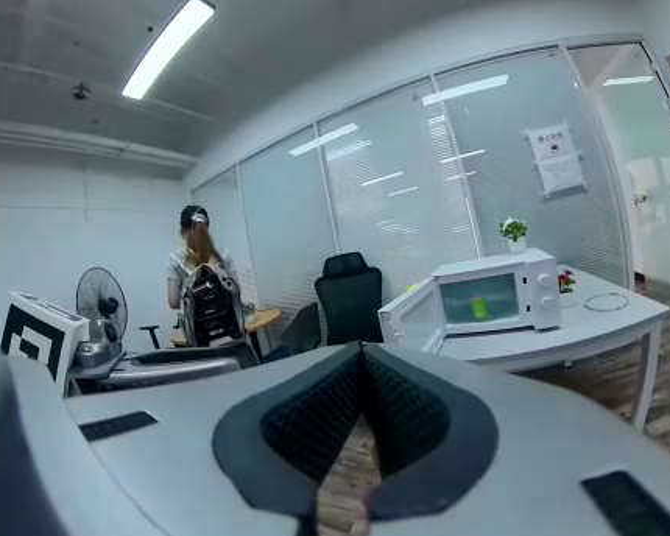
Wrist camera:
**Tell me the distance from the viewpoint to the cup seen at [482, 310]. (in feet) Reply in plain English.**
It's about 2.8 feet away.

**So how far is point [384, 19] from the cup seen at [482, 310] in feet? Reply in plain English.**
approx 8.5 feet

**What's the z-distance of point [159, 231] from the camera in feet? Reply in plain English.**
I'd say 9.8 feet.

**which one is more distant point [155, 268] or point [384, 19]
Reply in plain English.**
Point [155, 268], I'd say.

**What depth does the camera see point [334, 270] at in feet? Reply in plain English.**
Maybe 6.3 feet.

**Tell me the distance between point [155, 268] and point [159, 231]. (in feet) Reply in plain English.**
Roughly 1.7 feet.

